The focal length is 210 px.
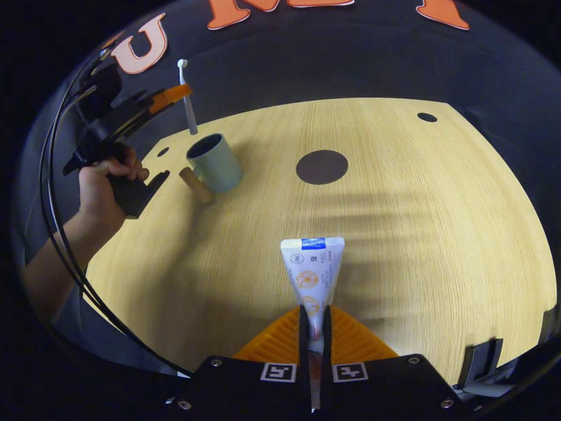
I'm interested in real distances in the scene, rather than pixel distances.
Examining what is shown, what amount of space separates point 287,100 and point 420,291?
574 millimetres

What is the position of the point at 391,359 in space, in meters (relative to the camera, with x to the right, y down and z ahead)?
(0.044, 0.073, 0.055)

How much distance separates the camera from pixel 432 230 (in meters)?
0.21

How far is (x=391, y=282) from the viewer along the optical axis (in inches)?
7.50

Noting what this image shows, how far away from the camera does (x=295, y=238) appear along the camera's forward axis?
26.0 centimetres

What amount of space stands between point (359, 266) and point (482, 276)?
0.17 metres

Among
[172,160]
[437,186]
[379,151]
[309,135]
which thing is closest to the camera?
[437,186]

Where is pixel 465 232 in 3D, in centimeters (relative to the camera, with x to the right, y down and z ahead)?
(23.9, 3.0, 18.7)

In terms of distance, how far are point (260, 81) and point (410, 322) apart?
628mm

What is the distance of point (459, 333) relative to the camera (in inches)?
4.73

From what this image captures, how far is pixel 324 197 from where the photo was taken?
28.5cm

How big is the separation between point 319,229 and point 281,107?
43.3 centimetres

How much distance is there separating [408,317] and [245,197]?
0.30 metres

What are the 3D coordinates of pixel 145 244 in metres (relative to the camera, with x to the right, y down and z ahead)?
(-0.275, 0.071, 0.344)

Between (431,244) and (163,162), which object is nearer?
(431,244)

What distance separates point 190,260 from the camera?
28.8cm

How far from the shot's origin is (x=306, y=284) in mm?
126

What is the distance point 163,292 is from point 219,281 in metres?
0.12

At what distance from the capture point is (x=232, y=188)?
0.35m

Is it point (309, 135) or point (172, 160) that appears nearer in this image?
point (309, 135)

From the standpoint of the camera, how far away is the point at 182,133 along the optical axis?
1.998 ft

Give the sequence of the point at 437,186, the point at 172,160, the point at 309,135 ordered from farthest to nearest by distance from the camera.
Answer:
the point at 172,160, the point at 309,135, the point at 437,186

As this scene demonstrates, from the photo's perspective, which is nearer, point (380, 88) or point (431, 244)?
point (431, 244)
